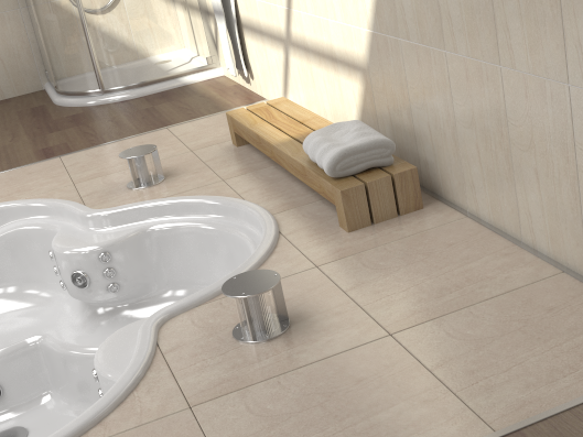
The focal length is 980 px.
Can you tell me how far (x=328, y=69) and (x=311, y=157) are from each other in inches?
27.7

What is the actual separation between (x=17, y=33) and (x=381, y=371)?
4367 millimetres

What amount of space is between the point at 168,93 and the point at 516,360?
3508 millimetres

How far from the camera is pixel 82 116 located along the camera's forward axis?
5.15 metres

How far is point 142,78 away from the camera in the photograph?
5320 mm

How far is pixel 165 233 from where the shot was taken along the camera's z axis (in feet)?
11.5

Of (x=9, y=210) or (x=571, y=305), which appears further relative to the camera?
(x=9, y=210)

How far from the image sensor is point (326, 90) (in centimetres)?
385

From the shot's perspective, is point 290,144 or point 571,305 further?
point 290,144

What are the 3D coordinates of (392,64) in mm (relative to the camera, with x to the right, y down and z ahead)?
(329, -500, 3143)

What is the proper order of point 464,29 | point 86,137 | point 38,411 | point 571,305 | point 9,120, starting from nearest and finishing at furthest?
point 571,305 < point 464,29 < point 38,411 < point 86,137 < point 9,120

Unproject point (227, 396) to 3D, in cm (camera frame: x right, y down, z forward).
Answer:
(-14, 40, 222)

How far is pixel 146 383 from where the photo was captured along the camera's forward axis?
7.72 feet

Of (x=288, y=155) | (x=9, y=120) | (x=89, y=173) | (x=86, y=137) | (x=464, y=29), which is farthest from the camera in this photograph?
(x=9, y=120)

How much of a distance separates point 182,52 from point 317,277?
2923 millimetres

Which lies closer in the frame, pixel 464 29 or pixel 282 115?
pixel 464 29

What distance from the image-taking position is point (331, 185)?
299cm

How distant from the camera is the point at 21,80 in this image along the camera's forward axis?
5.96 meters

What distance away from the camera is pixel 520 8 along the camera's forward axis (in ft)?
7.57

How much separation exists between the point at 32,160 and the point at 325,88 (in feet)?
4.87

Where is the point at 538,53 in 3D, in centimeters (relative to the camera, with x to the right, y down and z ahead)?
(59, -39, 229)

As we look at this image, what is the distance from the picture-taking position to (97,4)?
5161mm

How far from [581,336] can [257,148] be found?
1843 millimetres
